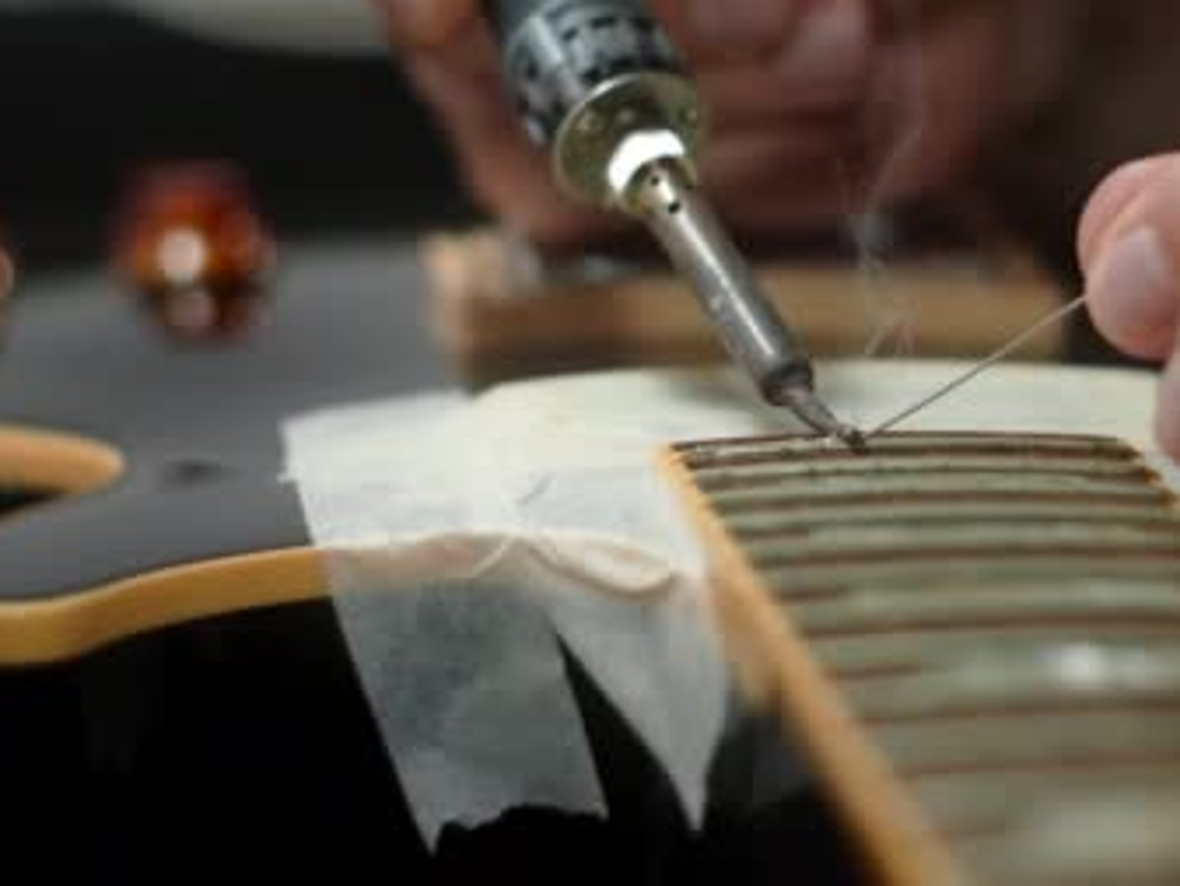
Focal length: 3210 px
- Quick one: depth of the thin wire? Answer in a sentence.
- Looking through the camera, the thin wire is about 0.364 m away.
